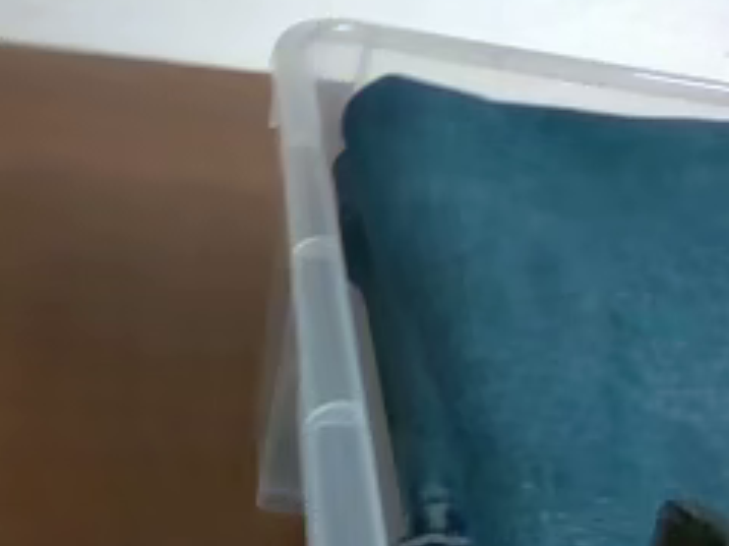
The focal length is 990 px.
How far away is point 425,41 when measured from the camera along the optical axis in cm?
32.7

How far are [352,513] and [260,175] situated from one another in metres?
0.369

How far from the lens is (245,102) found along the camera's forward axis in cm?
57.7

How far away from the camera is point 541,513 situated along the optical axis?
0.590 feet

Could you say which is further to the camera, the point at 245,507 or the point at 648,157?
the point at 245,507

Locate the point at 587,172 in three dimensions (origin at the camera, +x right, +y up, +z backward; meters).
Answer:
(0.056, 0.027, -0.274)

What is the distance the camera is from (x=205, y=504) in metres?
0.318

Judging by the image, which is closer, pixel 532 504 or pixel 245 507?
pixel 532 504

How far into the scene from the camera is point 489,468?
0.187 metres

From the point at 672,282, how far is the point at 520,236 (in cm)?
3.9

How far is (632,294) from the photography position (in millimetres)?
243

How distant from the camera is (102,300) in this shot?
0.390 meters

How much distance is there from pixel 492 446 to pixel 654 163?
128 millimetres

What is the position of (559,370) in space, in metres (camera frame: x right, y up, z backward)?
(0.038, -0.019, -0.211)

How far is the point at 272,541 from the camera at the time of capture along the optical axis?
0.313m

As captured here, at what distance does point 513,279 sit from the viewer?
0.228 meters

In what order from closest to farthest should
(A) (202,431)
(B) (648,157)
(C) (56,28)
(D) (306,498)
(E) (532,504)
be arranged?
(D) (306,498) < (E) (532,504) < (B) (648,157) < (A) (202,431) < (C) (56,28)

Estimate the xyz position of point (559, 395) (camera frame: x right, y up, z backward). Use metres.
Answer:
(0.036, -0.023, -0.205)

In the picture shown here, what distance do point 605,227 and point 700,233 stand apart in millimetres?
29

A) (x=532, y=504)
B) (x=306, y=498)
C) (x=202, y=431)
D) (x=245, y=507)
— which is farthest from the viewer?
(x=202, y=431)

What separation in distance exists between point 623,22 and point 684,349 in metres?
0.467

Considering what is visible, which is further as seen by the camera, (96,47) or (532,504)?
(96,47)
